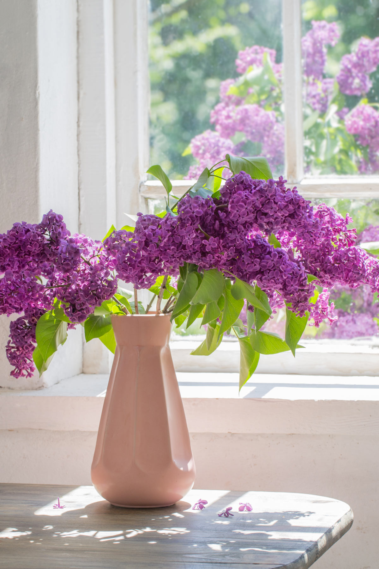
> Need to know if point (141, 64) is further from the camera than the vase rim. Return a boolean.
True
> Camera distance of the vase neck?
~110.7 centimetres
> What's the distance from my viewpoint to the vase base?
~110.1 centimetres
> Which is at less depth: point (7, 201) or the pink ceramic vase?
The pink ceramic vase
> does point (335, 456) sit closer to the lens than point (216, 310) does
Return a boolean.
False
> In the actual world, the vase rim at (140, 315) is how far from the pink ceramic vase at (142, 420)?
~13.6 centimetres
